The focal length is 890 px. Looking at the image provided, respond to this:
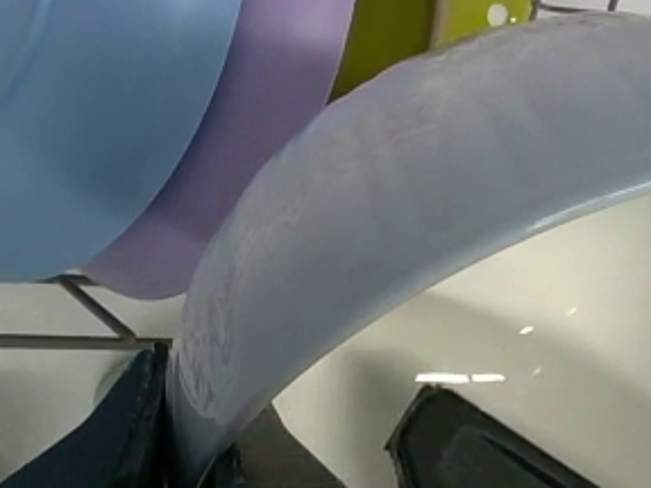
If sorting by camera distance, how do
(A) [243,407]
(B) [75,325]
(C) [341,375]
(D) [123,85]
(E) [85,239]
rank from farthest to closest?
(B) [75,325], (E) [85,239], (D) [123,85], (C) [341,375], (A) [243,407]

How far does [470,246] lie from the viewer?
89 millimetres

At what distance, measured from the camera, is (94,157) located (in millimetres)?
228

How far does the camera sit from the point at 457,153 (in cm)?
9.9

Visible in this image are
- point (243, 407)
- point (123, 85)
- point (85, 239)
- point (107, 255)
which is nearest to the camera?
point (243, 407)

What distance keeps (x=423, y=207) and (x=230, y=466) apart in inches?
1.36

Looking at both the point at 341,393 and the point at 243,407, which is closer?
the point at 243,407

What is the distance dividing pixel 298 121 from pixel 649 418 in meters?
0.110

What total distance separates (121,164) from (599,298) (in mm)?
122

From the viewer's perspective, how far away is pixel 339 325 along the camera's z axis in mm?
92

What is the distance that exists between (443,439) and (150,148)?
107 millimetres

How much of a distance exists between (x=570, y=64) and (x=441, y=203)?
0.027 m

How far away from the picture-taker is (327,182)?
107 millimetres

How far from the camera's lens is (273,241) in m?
0.107

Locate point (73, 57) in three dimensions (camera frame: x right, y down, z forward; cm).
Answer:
(-6.3, -4.7, 22.0)

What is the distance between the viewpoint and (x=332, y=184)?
10.6 cm

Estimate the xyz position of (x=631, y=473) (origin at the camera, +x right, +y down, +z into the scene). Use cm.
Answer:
(6.0, 4.5, 17.9)

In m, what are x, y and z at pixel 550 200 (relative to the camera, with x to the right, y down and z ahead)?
(0.021, -0.004, 0.089)

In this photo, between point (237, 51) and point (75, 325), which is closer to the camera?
point (237, 51)

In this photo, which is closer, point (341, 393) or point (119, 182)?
point (341, 393)

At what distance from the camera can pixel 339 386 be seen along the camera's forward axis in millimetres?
170

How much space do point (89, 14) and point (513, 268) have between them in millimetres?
120

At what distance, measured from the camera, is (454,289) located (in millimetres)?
177
